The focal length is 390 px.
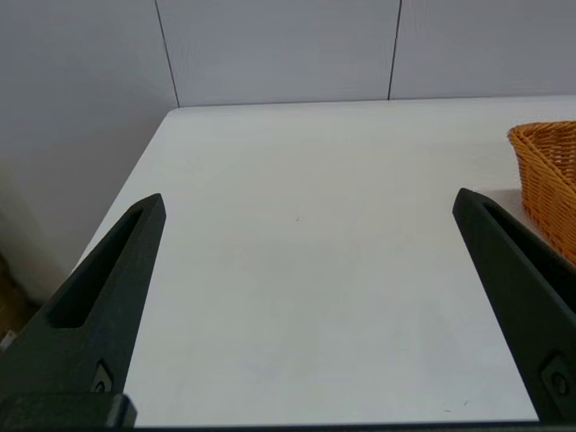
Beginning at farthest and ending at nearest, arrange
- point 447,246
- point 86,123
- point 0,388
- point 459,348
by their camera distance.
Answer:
point 86,123, point 447,246, point 459,348, point 0,388

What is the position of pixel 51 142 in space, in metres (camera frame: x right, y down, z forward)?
(-0.476, -0.148, 0.773)

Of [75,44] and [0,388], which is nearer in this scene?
[0,388]

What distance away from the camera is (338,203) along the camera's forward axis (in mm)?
479

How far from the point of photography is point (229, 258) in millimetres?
409

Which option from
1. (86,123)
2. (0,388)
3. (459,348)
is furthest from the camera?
(86,123)

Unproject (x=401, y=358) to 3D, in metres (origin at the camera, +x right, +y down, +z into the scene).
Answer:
(0.093, 0.118, 0.317)

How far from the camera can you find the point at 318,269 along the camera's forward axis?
395mm

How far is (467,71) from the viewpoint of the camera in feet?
2.269

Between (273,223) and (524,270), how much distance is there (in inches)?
14.59

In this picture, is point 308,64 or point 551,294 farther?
point 308,64

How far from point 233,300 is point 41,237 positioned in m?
0.896

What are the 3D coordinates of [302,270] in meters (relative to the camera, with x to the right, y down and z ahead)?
(0.014, 0.056, 0.394)

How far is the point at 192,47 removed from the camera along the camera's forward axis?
0.655m

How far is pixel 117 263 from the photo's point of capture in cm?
8.8

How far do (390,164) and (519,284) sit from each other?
474 millimetres

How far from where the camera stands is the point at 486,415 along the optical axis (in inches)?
11.06

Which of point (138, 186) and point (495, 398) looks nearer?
point (495, 398)

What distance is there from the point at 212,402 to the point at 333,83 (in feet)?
1.888

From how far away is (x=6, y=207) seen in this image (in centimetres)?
95.8

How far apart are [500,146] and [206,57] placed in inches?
19.53

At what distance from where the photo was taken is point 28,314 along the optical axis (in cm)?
120.6

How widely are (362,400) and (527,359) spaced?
229 mm
